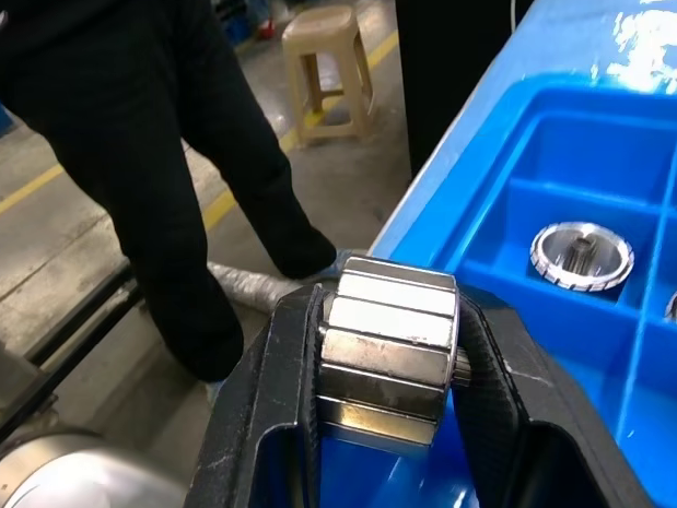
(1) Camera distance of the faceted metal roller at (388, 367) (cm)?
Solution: about 7.6 cm
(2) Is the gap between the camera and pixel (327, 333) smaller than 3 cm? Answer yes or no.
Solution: no
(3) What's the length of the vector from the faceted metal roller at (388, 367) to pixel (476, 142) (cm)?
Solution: about 12.3 cm
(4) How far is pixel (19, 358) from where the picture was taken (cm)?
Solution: about 88.0 cm
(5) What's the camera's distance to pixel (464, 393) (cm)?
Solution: about 8.1 cm
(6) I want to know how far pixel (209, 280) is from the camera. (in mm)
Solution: about 821 mm
